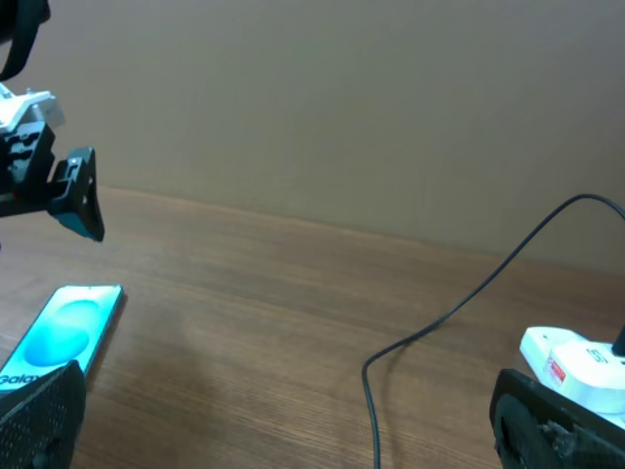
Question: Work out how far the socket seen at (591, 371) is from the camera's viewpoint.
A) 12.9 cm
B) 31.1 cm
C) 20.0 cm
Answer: B) 31.1 cm

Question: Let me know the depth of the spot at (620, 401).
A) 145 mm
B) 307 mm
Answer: B) 307 mm

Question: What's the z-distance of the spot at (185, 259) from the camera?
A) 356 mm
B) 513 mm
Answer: B) 513 mm

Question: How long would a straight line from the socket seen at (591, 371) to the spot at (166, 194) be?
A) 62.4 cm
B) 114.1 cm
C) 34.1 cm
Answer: A) 62.4 cm

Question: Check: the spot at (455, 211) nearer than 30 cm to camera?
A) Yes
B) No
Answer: B) No

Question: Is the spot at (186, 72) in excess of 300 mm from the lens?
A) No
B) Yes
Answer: B) Yes

